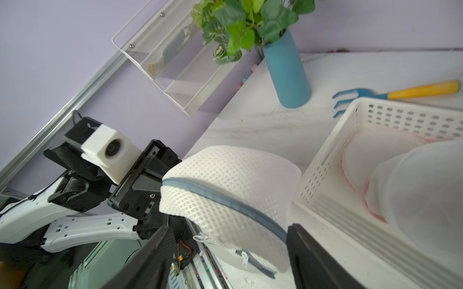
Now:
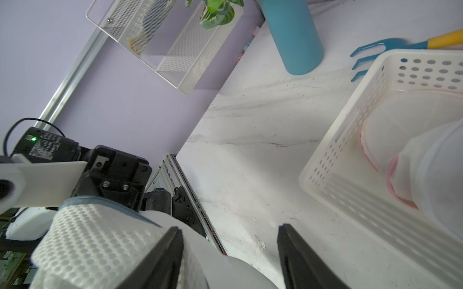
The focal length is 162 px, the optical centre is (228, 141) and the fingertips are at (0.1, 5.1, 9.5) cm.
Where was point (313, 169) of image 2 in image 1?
[304, 187]
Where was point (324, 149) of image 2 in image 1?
[313, 170]
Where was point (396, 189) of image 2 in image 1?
[369, 205]
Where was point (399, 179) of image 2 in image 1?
[371, 197]
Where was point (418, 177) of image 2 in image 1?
[384, 195]
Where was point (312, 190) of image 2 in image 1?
[303, 205]
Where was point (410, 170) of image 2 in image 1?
[378, 189]
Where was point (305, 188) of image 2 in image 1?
[297, 202]
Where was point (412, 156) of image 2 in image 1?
[378, 178]
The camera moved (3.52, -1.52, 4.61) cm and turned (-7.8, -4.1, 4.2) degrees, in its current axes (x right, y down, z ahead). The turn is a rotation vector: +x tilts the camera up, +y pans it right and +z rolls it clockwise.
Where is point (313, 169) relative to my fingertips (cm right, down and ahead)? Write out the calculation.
In image 1: (304, 187)
Lens distortion: small, but non-square pixels can throw off triangulation
Depth by eye ≈ 27.0 cm
Right of the camera ≈ 14.1 cm
Down from the camera ≈ 4.5 cm
From the fingertips = (right, down, depth) - fingertips = (14.1, 4.5, 27.0) - (0.1, 5.1, 9.5) = (14.0, -0.6, 17.5) cm
Would closing now pinch that exact spot? no
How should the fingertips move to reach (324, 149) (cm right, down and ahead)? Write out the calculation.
In image 1: (313, 170)
Lens distortion: small
Corrected for the turn = (313, 170) rotated by (7.8, 4.1, -4.2) degrees = (328, 142)
Shift in y = 142 - 149 = -7 px, too small to triangulate
Depth by eye ≈ 26.7 cm
Right of the camera = (x - centre x) * depth / focal length = (324 - 228) * 26.7 / 162 = 15.8 cm
Down from the camera = (y - centre y) * depth / focal length = (149 - 141) * 26.7 / 162 = 1.3 cm
From the fingertips = (right, down, depth) - fingertips = (15.8, 1.3, 26.7) - (0.1, 5.1, 9.5) = (15.7, -3.8, 17.2) cm
Would closing now pinch that exact spot? no
